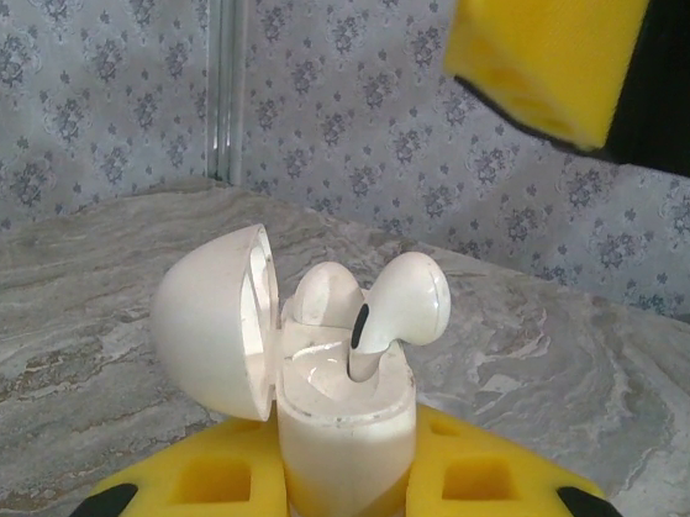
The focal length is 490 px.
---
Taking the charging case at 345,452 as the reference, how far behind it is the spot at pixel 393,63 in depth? Roughly 0.571 m
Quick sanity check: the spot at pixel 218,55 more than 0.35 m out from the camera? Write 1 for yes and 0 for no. 1
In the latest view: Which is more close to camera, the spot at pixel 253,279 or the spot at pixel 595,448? The spot at pixel 253,279
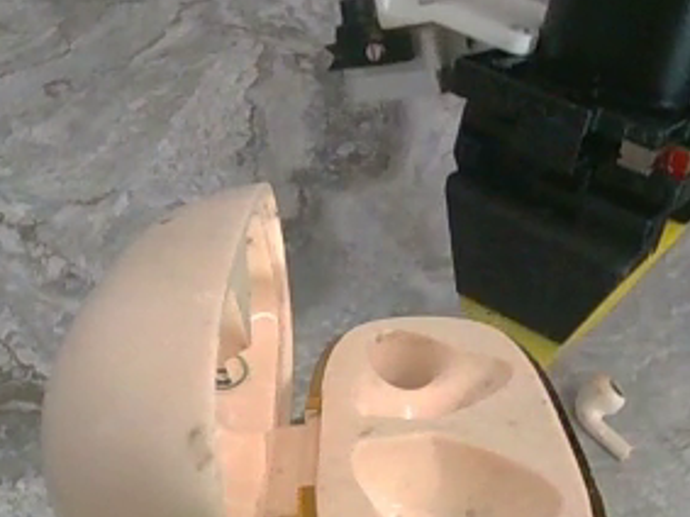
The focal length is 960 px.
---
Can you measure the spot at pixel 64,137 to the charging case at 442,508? Roughly 0.369 m
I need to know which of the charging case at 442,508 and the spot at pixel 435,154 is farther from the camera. The spot at pixel 435,154
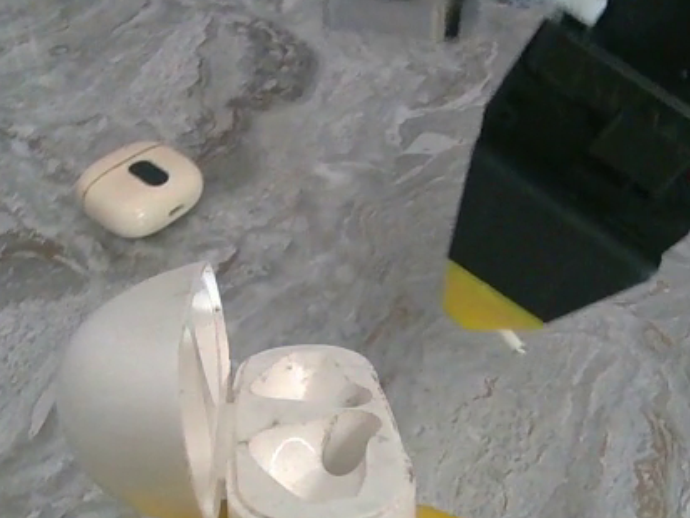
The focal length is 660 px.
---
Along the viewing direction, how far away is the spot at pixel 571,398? Roughly 0.267 m
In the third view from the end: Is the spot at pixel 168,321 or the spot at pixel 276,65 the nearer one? The spot at pixel 168,321
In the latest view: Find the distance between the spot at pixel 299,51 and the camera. Roughly 0.442 m
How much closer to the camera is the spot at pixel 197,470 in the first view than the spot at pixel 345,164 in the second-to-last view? 0.363 m
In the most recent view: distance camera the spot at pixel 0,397 Roughly 0.225 m
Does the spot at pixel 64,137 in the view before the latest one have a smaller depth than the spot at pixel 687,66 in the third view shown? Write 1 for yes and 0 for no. 0
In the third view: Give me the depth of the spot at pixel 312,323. Roughly 0.274 m
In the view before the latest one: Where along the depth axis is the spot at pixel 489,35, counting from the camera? Roughly 0.246 m
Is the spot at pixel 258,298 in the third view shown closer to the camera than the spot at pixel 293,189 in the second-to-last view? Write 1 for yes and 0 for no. 1
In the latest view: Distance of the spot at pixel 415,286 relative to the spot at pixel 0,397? Roughly 0.177 m
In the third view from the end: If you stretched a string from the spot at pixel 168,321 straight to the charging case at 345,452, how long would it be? Roughly 0.028 m
